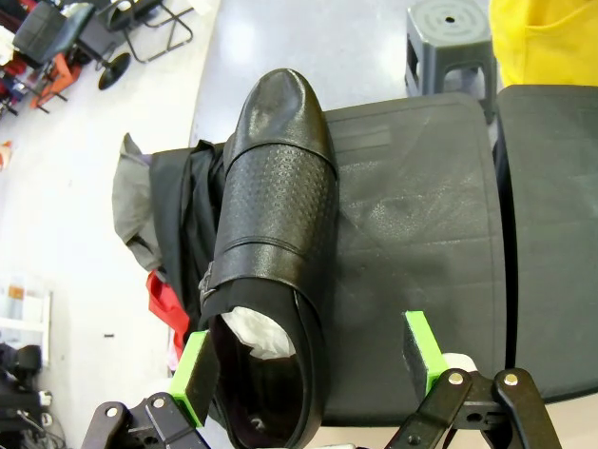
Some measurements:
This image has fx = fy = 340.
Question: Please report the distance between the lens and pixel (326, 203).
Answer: 0.223 m

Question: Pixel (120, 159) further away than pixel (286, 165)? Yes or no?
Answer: yes

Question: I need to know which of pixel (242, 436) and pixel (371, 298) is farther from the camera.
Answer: pixel (371, 298)

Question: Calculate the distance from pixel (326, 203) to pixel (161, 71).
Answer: 2.334 m

